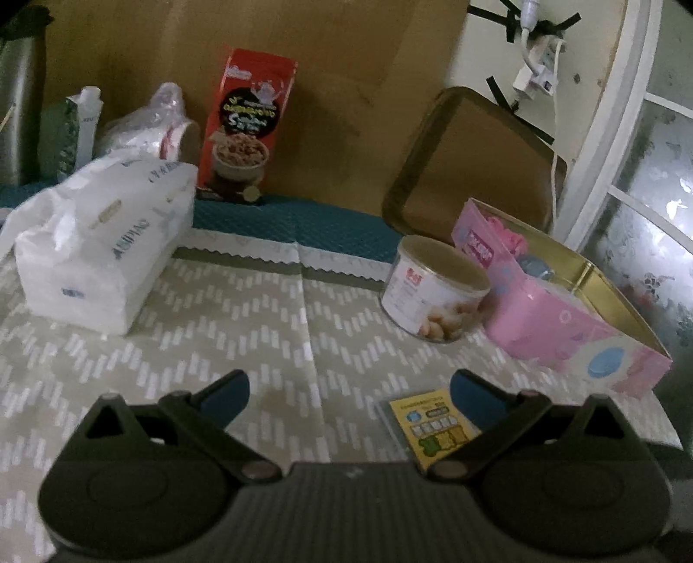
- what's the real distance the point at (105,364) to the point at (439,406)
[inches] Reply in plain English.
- About 7.2 inches.
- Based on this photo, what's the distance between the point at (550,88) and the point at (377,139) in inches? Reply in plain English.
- Approximately 12.6 inches.
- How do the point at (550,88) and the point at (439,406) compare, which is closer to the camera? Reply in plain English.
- The point at (439,406) is the nearer one.
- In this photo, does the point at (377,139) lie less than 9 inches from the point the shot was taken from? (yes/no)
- No.
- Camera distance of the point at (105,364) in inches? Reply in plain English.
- It's about 5.0 inches away.
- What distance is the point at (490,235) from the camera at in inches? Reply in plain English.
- Maybe 13.2 inches.
